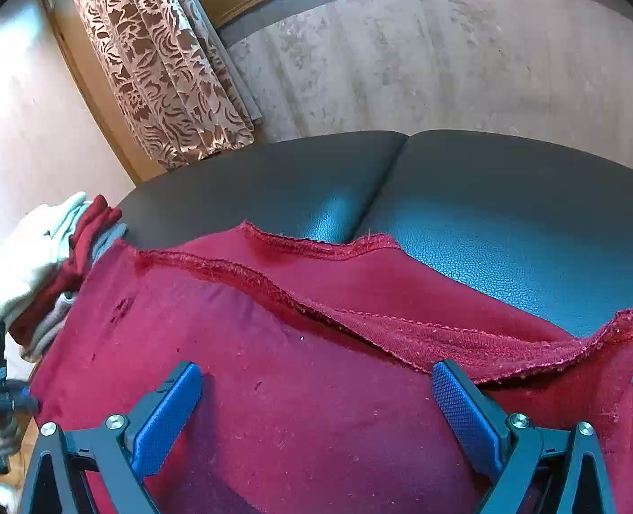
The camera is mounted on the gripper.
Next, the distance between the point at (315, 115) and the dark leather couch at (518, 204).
522 mm
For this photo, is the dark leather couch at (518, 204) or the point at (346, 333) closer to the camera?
The point at (346, 333)
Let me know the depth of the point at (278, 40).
461 mm
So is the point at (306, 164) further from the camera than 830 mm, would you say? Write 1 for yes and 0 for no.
0
